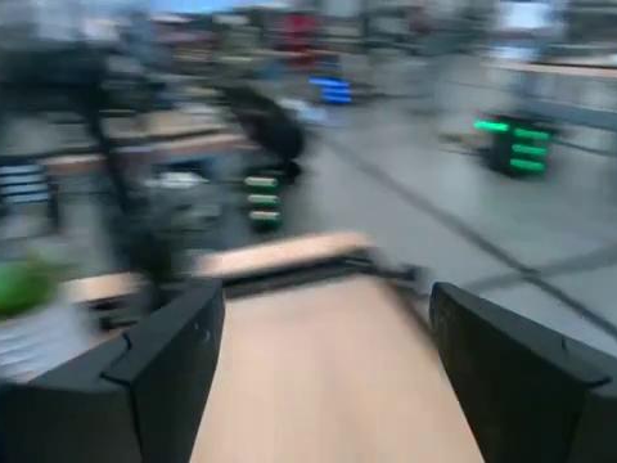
Operator: Find the distance between pixel column 489, row 221 and the camera. In centimetres, please.
Robot: about 288 cm
Operator: How much distance lies between pixel column 458, row 306 and pixel column 388, row 55, point to point in centimetres?
Robot: about 581 cm
Operator: Camera distance of pixel column 196, row 319 in centimetres?
Robot: about 8 cm
Operator: Range to pixel column 327, row 36 in centimetres?
Robot: about 522 cm
Operator: Is it pixel column 388, row 55 or pixel column 388, row 355 that's closer to the camera?
Robot: pixel column 388, row 355
